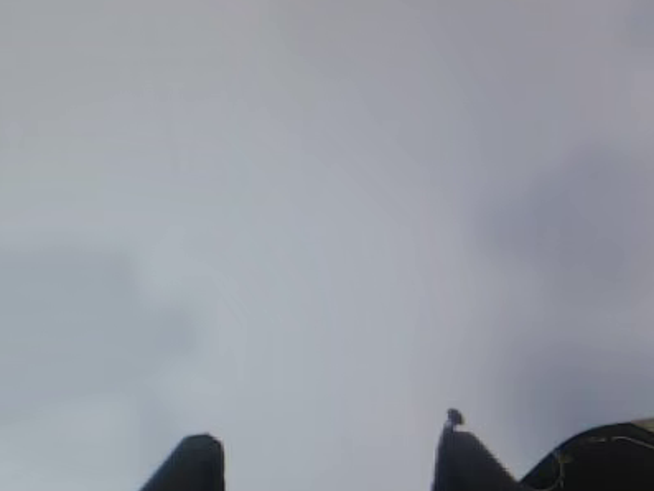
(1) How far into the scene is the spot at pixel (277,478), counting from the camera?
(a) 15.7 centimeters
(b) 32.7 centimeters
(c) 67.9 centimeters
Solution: (b)
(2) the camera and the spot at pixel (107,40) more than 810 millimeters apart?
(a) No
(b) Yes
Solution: (a)
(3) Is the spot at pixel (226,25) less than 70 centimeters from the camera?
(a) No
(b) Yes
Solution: (b)
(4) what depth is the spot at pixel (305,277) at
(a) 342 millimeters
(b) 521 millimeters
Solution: (a)
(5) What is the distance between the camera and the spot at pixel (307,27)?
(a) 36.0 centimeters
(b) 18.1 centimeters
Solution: (a)
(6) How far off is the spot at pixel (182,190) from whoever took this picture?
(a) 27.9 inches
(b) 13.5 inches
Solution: (b)
